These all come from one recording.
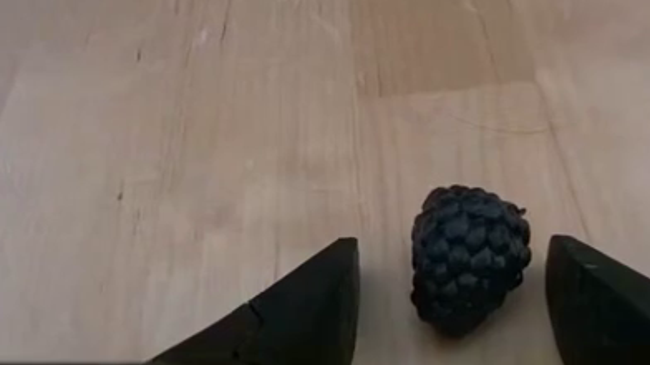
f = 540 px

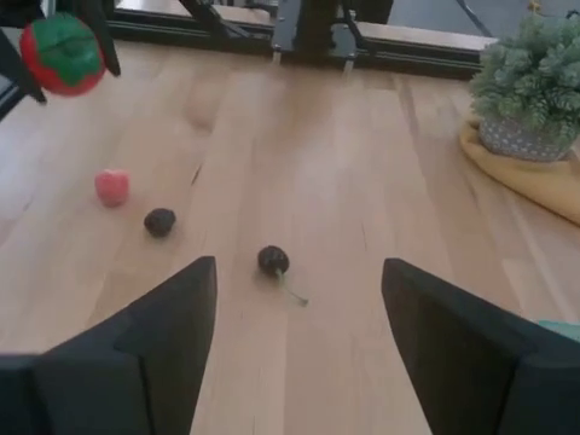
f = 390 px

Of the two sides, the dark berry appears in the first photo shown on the right.
